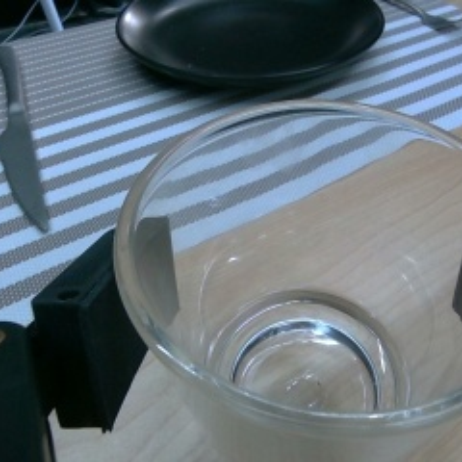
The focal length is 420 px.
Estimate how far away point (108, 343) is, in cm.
7.2
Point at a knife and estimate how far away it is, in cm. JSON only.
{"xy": [14, 141], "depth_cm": 26.5}
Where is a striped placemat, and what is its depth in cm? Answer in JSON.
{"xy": [110, 112], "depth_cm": 29.1}
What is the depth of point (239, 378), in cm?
14.0
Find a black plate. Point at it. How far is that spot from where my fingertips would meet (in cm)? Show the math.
Where the fingertips would meet: at (313, 259), depth ≈ 11.4 cm
Black plate: at (216, 43), depth ≈ 34.4 cm
Ahead = object depth − fingertip depth = 34.4 − 11.4 = 23.0 cm
Right of the fingertips ≈ -6.0 cm
Down from the fingertips ≈ -16.3 cm
Distance = √(ahead² + right² + down²) = √(23.0² + (-6.0)² + (-16.3)²) = 28.8 cm
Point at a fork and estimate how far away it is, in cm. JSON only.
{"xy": [439, 24], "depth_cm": 38.7}
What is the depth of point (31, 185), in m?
0.24
